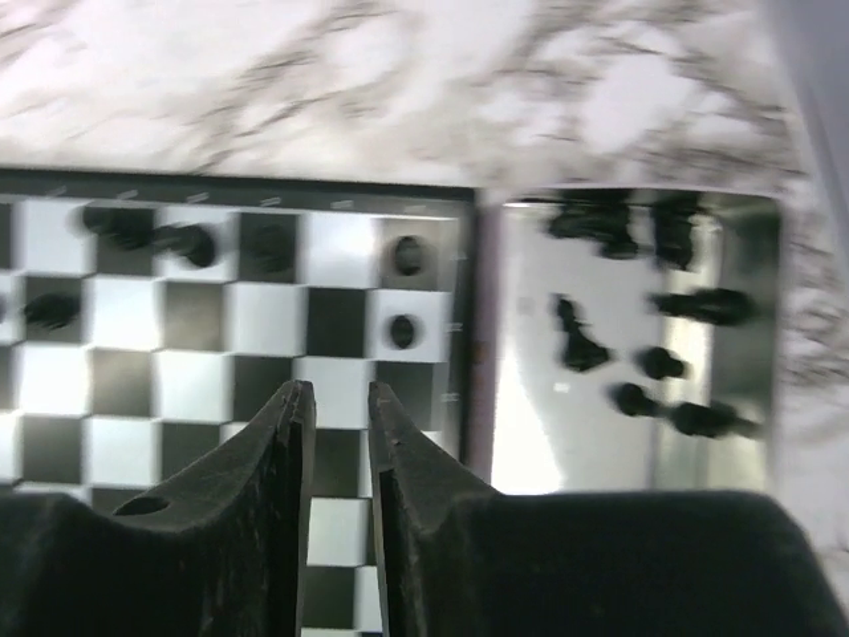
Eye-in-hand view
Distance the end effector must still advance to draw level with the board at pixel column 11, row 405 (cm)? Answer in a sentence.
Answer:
Along the tool axis, the board at pixel column 11, row 405 sits beyond the tool tip by 5.6 centimeters.
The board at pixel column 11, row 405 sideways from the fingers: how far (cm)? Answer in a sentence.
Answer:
Compared with the fingertips, the board at pixel column 11, row 405 sits off to the side by 15.2 centimeters to the left.
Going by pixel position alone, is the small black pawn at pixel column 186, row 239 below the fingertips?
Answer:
No.
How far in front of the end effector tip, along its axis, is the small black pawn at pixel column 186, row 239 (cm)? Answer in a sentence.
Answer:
For the fingertips to be even with the small black pawn at pixel column 186, row 239, the arm must advance 10.6 centimeters.
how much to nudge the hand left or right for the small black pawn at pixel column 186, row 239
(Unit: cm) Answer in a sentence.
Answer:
To line the gripper up with the small black pawn at pixel column 186, row 239, it needs to move 7.0 centimeters to the left.
